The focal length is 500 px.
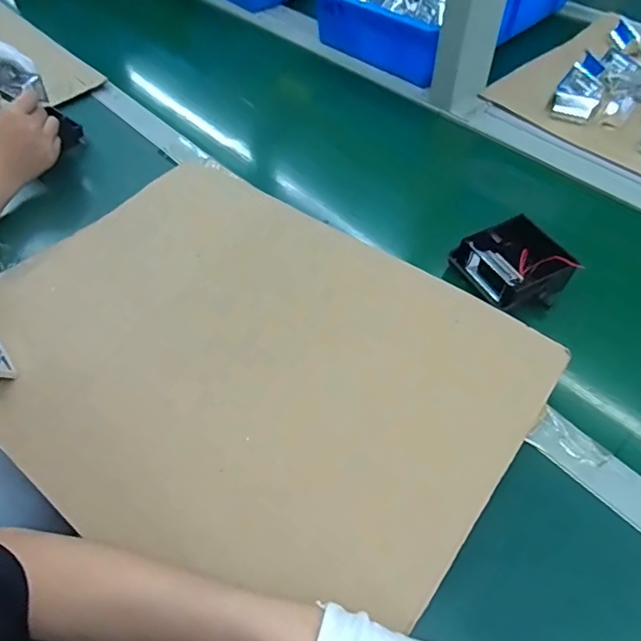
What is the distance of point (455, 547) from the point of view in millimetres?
375

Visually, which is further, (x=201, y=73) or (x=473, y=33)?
(x=201, y=73)

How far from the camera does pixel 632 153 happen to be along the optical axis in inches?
25.96

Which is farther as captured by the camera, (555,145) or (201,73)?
(201,73)

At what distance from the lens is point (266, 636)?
0.293m

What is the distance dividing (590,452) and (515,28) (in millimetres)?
707

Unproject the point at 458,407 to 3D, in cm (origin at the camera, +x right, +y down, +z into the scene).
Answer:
(11.8, 7.4, 42.9)

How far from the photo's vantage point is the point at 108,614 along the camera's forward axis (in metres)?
0.302

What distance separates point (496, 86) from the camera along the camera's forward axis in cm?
74.5

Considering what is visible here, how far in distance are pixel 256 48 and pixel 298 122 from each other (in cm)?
26.7

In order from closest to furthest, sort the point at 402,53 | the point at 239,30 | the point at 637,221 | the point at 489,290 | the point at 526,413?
1. the point at 526,413
2. the point at 489,290
3. the point at 637,221
4. the point at 402,53
5. the point at 239,30

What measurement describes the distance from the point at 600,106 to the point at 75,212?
73.3 centimetres

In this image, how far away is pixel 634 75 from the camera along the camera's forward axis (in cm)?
73.5

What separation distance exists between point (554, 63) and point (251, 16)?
549mm

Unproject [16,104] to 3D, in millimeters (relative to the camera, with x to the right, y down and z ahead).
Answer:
(-368, -261, 593)

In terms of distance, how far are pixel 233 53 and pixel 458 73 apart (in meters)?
0.865

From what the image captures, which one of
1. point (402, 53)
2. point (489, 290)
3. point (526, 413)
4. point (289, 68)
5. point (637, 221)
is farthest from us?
point (289, 68)

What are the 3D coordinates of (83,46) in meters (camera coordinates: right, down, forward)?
(-0.606, -0.699, 1.264)

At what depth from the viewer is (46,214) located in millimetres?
665

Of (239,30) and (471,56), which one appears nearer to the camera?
(471,56)

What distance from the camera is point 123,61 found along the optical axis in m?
1.306

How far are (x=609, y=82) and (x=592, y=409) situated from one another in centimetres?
52.2

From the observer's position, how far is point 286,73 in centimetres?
143.6
